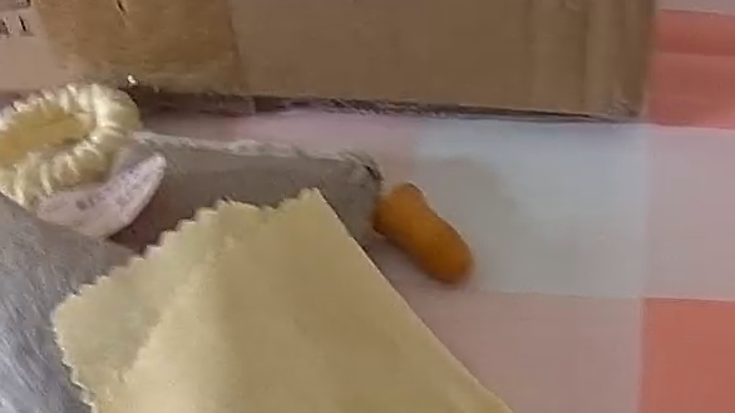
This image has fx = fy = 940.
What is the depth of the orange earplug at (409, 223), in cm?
20.3
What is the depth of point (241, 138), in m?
0.226
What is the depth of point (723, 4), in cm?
26.3
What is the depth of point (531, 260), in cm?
19.9
